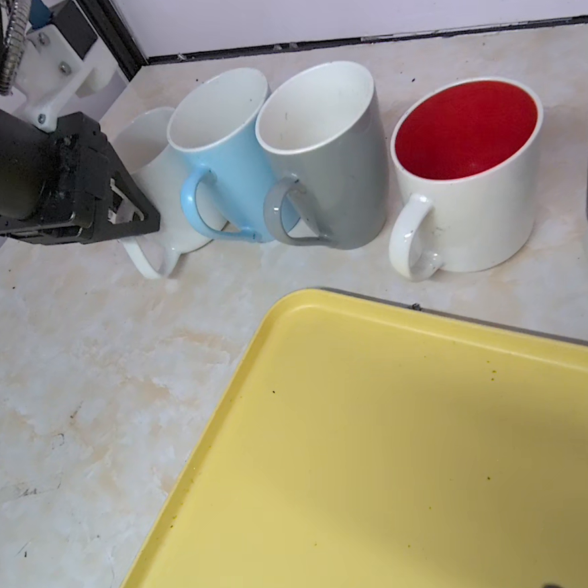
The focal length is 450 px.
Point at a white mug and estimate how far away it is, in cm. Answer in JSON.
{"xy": [464, 140], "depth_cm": 29.9}
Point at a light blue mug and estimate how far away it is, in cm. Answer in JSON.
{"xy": [213, 121], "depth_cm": 36.5}
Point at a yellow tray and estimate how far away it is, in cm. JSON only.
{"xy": [428, 465], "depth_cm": 26.0}
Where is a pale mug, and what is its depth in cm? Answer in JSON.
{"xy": [155, 163], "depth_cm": 34.9}
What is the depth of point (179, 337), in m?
0.384
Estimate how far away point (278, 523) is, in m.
0.276
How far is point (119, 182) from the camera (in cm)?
32.2
